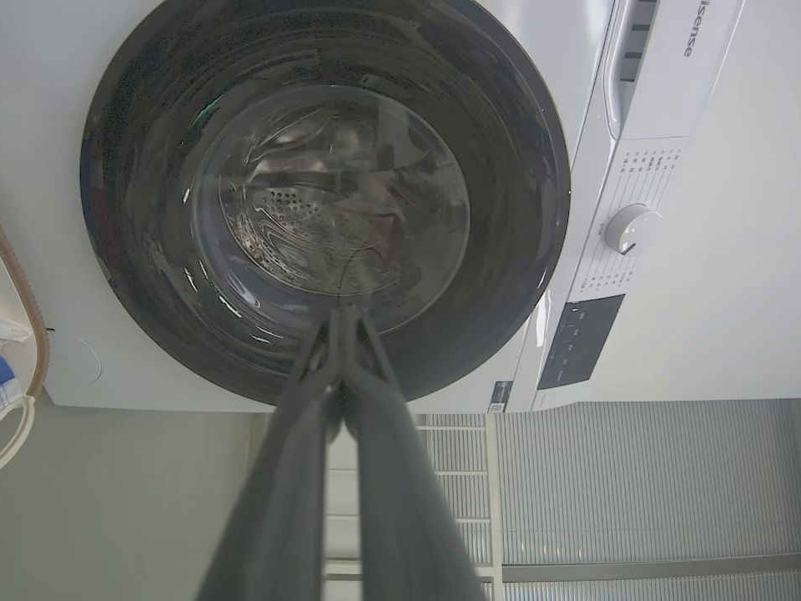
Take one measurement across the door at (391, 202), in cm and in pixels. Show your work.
Real span ≈ 48.9 cm
Edge pixels: (81, 202), (569, 202)
Span in the image = 569 - 81 = 488 px
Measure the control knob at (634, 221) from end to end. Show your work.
Real span ≈ 5.6 cm
Edge pixels: (615, 249), (646, 206)
Span in the image = √((646 - 615)² + (249 - 206)²) = 53 px
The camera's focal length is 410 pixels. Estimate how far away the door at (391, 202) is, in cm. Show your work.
Depth = focal length · real span / span in the image = 410 · 48.9 / 488 = 41.1 cm
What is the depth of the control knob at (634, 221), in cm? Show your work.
Depth = focal length · real span / span in the image = 410 · 5.6 / 53 = 43.3 cm
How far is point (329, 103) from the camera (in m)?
0.41
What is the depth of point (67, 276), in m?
0.50
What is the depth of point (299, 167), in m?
0.46
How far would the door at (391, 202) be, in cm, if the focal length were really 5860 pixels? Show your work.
Depth = focal length · real span / span in the image = 5860 · 48.9 / 488 = 587.2 cm
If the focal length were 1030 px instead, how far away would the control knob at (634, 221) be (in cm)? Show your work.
Depth = focal length · real span / span in the image = 1030 · 5.6 / 53 = 108.8 cm
